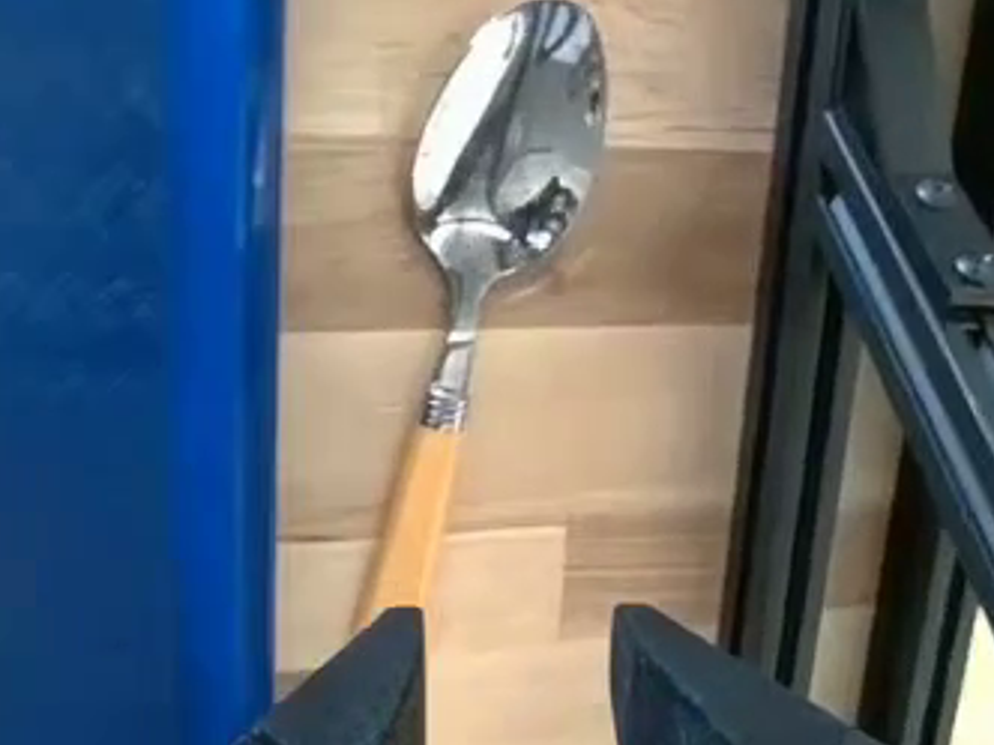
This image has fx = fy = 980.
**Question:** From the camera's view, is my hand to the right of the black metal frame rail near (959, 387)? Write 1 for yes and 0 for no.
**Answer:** 0

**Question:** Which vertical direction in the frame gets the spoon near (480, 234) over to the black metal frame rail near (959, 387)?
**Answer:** down

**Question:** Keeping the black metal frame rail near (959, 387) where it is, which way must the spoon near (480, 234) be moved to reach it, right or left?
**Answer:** right

